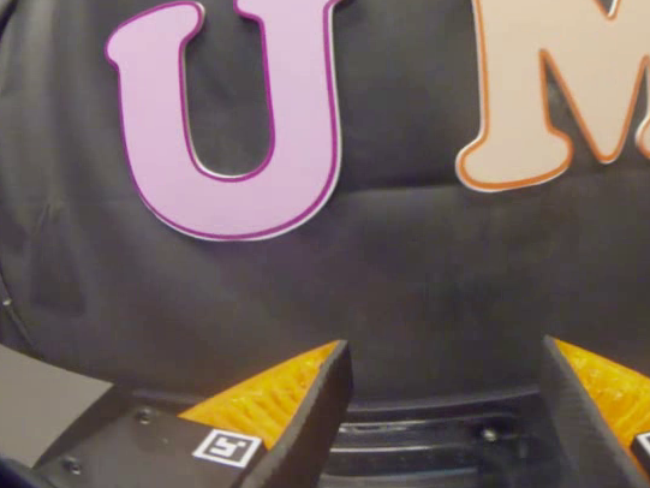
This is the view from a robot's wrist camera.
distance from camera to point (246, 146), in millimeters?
about 366 millimeters
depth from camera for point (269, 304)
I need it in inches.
about 16.4 inches
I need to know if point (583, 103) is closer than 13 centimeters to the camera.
nope
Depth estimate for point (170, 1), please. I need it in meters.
about 0.336 meters
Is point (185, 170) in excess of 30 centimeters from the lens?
yep
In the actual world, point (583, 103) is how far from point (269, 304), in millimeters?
about 389 millimeters
